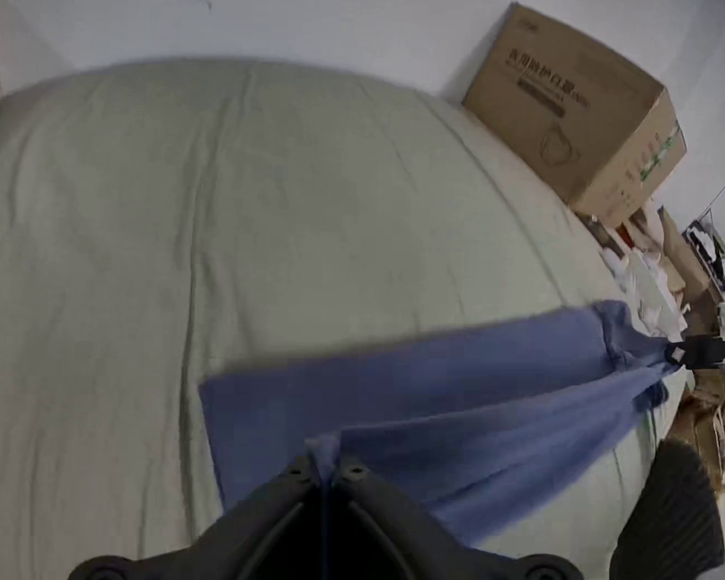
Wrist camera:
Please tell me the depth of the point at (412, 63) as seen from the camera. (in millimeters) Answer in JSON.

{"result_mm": 890}

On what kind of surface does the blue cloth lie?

It lies on a surface covered with pale, greenish-grey fabric.

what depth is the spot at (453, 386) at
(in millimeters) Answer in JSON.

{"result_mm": 244}

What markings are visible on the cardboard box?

The cardboard box bears dark printed Chinese characters.

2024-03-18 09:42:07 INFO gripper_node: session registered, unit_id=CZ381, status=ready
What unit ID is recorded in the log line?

CZ381

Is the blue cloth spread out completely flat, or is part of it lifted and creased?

Part of the blue cloth is lifted and creased.

